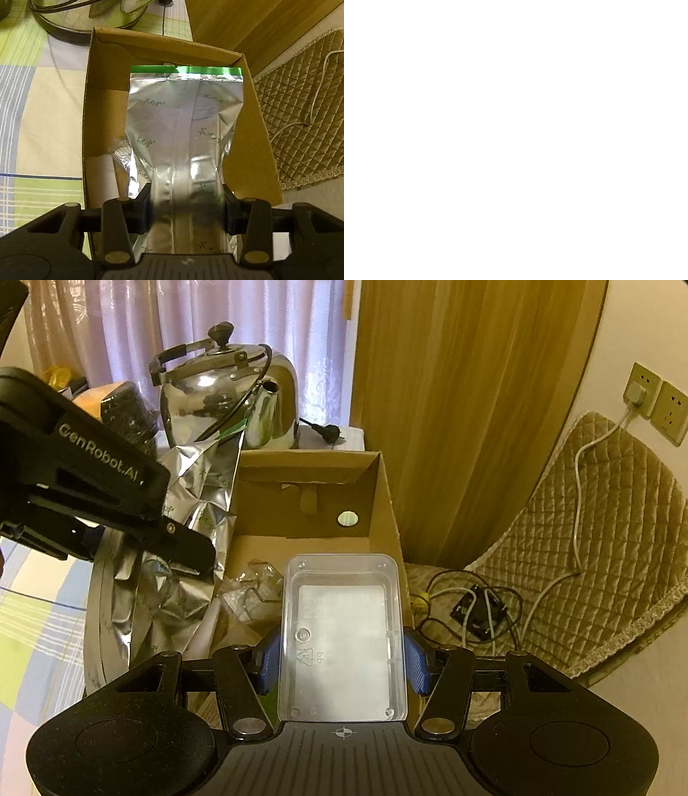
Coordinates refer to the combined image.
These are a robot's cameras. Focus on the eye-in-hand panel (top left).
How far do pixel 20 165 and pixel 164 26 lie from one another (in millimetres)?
380

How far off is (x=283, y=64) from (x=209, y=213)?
75.1 centimetres

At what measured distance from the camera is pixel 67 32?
1.097ft

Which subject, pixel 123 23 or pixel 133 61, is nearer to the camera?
pixel 133 61

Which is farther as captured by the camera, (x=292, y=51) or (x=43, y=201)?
(x=292, y=51)

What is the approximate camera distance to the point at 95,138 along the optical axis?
32.6 cm

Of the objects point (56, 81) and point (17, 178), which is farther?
point (56, 81)

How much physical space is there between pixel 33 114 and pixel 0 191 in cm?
12.0

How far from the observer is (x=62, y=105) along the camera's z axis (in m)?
0.326

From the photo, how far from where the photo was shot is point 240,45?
0.760 m

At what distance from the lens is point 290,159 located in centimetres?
67.4

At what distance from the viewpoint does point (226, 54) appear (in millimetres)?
310

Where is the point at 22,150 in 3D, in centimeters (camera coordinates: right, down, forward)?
(-20.7, 1.6, 28.1)

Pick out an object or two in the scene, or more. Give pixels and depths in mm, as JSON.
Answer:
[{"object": "checked tablecloth", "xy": [0, 106], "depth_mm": 283}, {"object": "silver foil pouch", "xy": [185, 125], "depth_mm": 149}, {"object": "open cardboard box", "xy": [259, 132], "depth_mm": 290}]

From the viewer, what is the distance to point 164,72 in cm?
16.3

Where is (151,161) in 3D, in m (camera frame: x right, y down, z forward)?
(-0.012, 0.013, 0.141)

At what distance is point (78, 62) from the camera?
0.358 m

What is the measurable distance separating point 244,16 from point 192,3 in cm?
17.2
